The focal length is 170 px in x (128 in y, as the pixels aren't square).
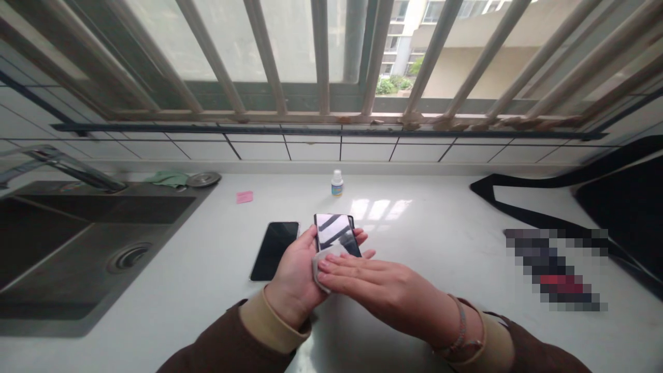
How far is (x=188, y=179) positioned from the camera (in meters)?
0.49

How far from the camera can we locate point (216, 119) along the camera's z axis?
39.7 centimetres

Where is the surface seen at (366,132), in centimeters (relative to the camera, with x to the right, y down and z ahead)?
(7.5, -18.2, 41.7)

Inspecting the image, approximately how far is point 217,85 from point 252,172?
271mm

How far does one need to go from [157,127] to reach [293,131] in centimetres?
33.9

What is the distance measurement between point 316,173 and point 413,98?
328 mm

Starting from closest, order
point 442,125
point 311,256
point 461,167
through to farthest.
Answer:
1. point 311,256
2. point 442,125
3. point 461,167

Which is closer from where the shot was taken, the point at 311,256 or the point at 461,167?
the point at 311,256

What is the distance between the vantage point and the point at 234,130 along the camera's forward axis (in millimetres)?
416

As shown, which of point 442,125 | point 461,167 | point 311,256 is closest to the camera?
point 311,256

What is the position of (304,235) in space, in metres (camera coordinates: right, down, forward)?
(-0.051, 0.104, 0.271)

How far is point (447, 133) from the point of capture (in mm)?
420

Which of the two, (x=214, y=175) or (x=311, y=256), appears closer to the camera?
(x=311, y=256)

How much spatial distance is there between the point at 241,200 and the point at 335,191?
25.9cm

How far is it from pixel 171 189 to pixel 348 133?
543 millimetres

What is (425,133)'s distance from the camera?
42.1cm

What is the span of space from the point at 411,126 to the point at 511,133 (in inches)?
10.16

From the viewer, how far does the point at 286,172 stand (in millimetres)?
491

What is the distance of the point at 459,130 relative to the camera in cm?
41.1

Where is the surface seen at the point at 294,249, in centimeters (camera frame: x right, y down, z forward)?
(-6.1, 12.0, 24.3)

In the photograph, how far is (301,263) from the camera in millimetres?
223

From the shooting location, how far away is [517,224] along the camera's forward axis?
0.40 meters
